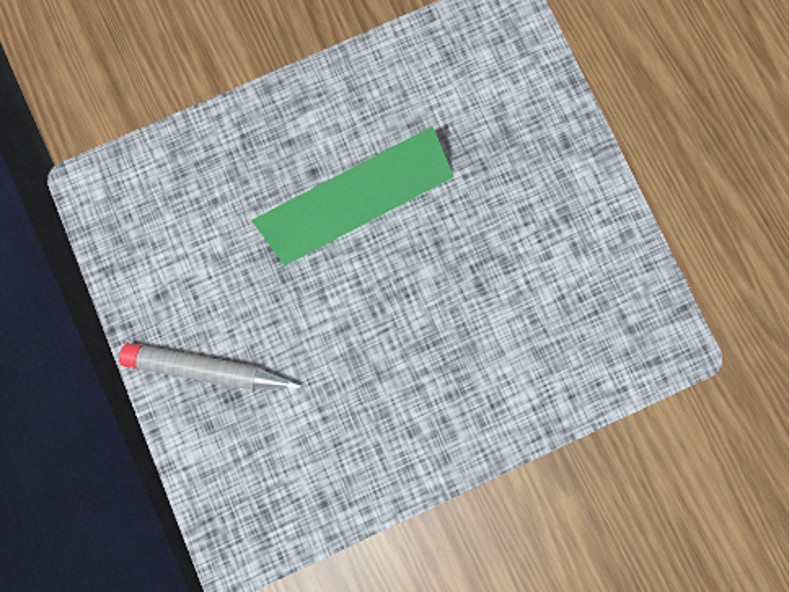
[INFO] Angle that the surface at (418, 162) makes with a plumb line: 34 deg
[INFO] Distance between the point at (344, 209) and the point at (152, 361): 6.4 inches
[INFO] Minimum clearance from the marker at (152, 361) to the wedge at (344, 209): 2.8 inches
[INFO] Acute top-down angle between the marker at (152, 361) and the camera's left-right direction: 11 deg
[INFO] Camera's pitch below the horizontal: 83 deg
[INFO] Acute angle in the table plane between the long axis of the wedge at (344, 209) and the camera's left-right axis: 28 deg
